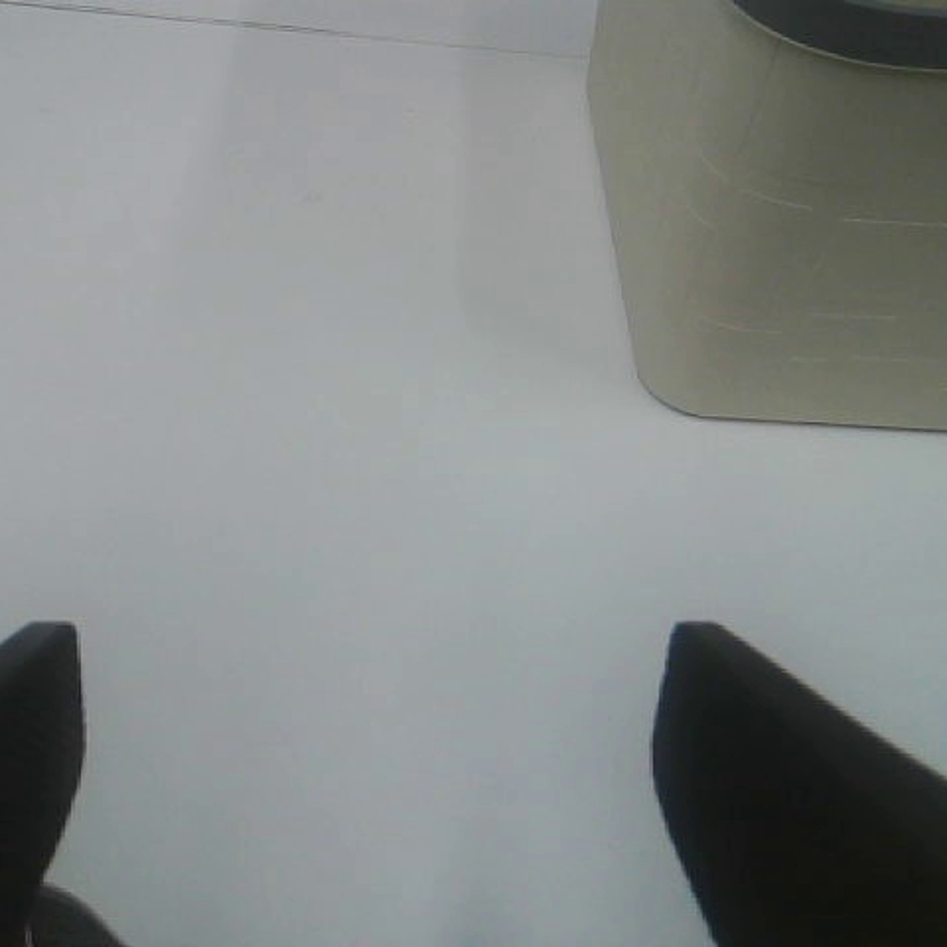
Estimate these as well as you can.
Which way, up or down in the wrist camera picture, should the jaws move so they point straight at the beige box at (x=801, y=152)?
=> Up.
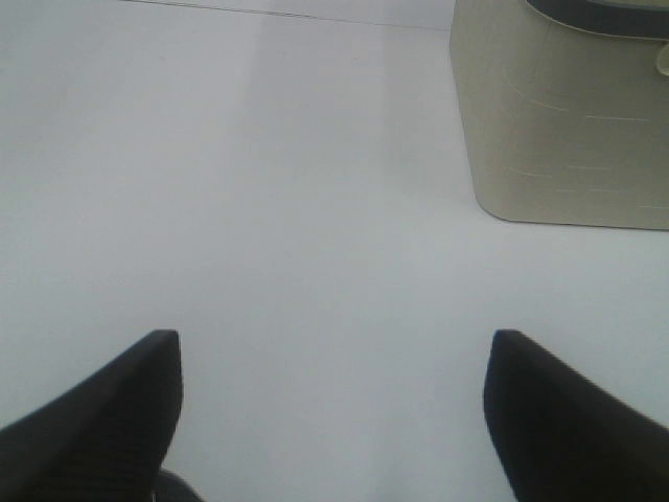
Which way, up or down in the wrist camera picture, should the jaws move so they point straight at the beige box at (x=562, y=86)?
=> Up.
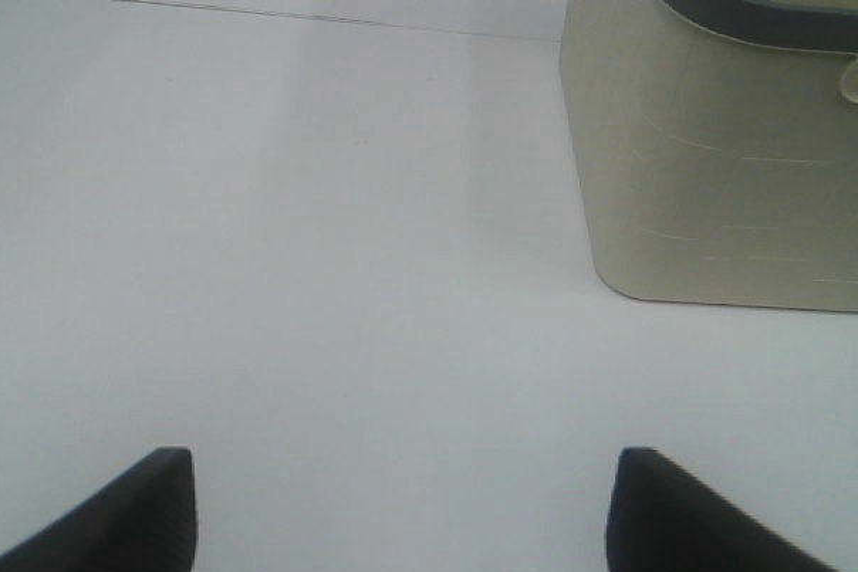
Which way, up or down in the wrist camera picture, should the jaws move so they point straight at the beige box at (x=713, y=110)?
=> Up.
